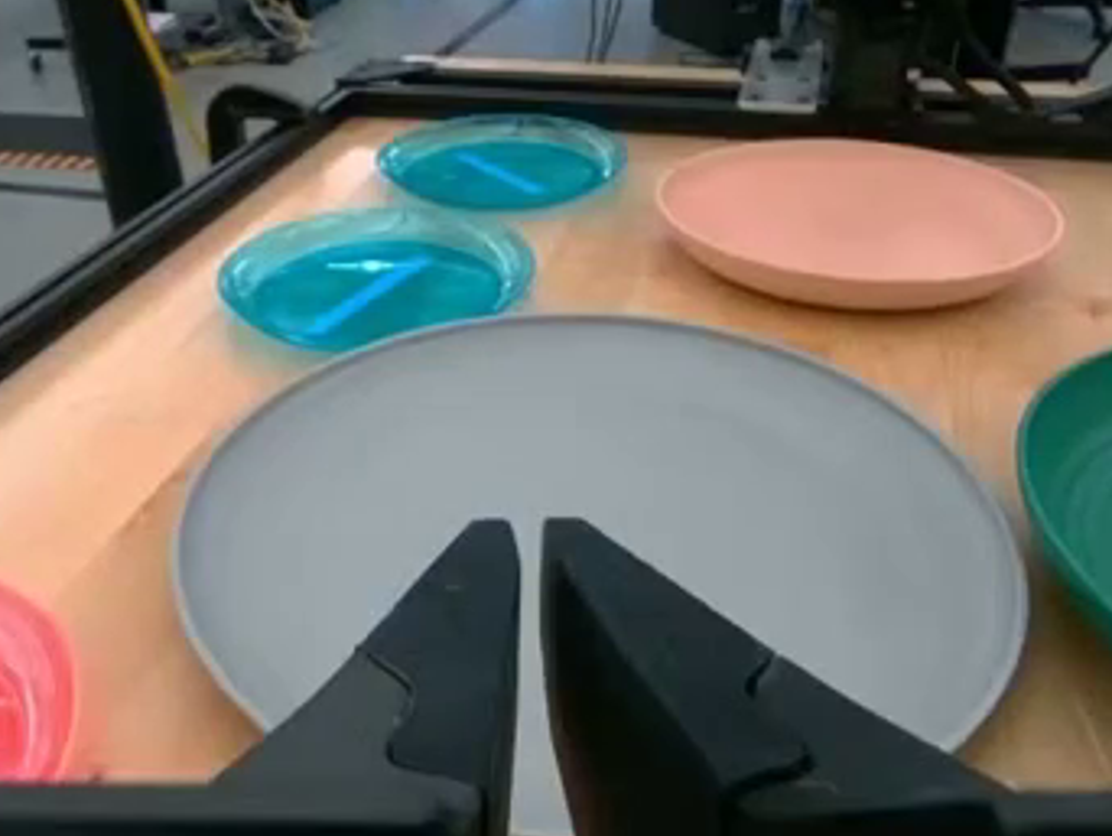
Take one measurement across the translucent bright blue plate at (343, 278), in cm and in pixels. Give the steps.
True size ≈ 15.6 cm
Opposite edges: (233, 306), (518, 240)
Apparent size = √((518 − 233)² + (306 − 240)²) = 293 px
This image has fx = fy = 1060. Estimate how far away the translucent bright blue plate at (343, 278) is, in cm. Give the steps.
Depth = focal length × true size / apparent size = 1060 × 15.6 / 293 = 56.4 cm
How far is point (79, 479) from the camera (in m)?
0.408
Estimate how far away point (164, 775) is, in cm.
28.6
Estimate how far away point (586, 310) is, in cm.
50.7
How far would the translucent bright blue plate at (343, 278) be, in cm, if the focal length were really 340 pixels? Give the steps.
Depth = focal length × true size / apparent size = 340 × 15.6 / 293 = 18.1 cm
